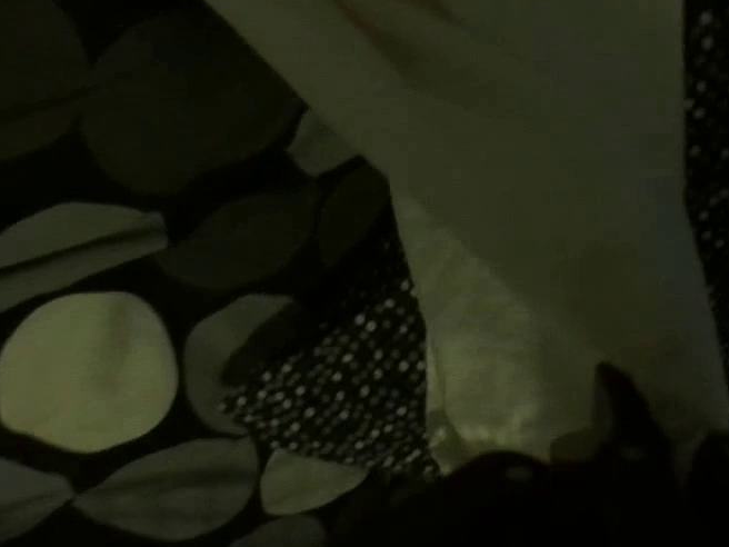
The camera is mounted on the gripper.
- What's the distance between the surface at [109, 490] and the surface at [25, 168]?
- approx. 8 in
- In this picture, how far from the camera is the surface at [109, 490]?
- approx. 18 in
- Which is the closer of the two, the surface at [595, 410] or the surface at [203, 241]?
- the surface at [595, 410]
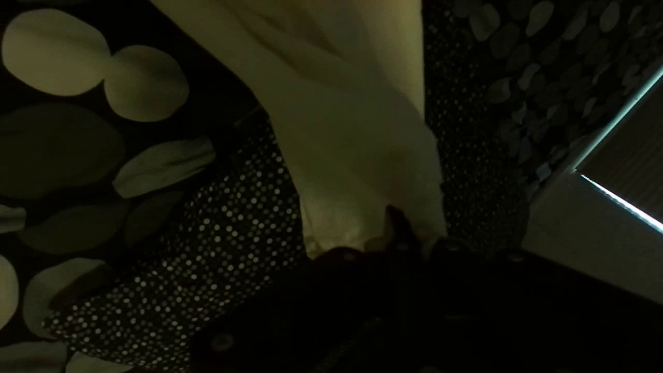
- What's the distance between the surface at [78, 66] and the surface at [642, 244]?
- approx. 41 in
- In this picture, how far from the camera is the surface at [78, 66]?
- approx. 10 in
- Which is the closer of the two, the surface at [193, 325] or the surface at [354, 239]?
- the surface at [354, 239]
